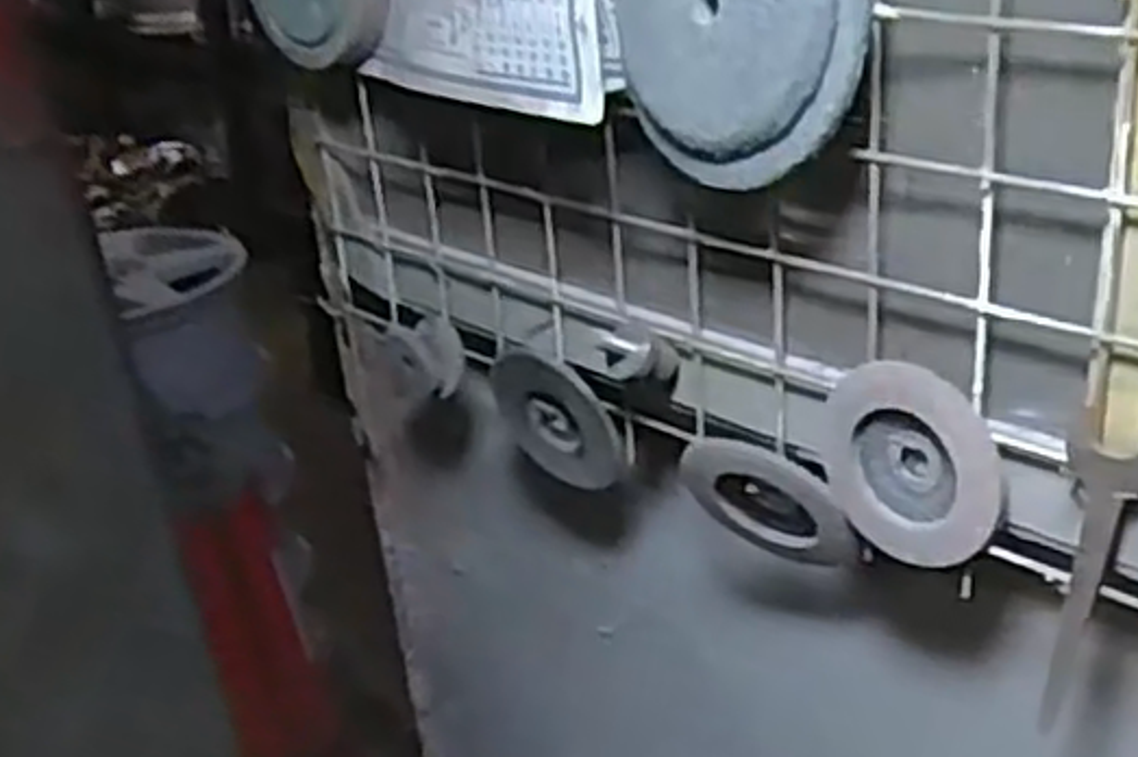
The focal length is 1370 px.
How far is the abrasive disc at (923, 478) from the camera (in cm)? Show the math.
Opposite edges: (912, 363), (913, 567)
True size ~ 9.2 cm
Size in the image = sqrt((913 - 912)**2 + (567 - 363)**2) = 204 px
Depth = focal length * true size / size in the image = 1370 * 9.2 / 204 = 61.8 cm
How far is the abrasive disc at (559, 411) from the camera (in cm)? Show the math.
Opposite edges: (502, 353), (610, 489)
True size ~ 10.3 cm
Size in the image = sqrt((610 - 502)**2 + (489 - 353)**2) = 174 px
Depth = focal length * true size / size in the image = 1370 * 10.3 / 174 = 81.1 cm
